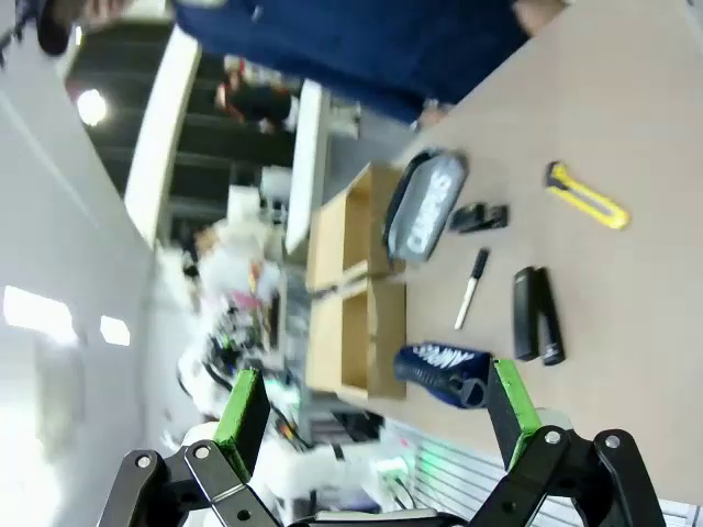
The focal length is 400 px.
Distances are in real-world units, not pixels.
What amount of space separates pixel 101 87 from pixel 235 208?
11.925 ft

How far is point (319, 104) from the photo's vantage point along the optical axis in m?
2.058

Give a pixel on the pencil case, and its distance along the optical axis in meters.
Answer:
[423, 210], 0.709 meters

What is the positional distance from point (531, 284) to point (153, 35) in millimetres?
7995

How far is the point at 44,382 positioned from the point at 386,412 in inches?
105.35

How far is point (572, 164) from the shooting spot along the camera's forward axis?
0.425 m

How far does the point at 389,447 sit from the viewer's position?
41.13 inches

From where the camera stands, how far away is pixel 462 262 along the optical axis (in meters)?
0.647

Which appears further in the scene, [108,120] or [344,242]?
[108,120]

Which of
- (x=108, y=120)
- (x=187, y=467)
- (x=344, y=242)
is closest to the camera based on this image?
(x=187, y=467)

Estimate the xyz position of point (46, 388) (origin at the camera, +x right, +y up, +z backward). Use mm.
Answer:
(-2198, -841, -2215)

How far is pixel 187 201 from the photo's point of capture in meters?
6.196

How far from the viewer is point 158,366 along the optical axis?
5.613 metres

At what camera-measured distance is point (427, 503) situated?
35.04 inches

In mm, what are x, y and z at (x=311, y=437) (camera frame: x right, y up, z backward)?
(-254, -1059, -2410)

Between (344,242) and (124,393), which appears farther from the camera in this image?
(124,393)

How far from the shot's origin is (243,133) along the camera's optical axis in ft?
21.937

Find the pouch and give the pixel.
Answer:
(444,360)

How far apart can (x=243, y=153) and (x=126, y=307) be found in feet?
11.182
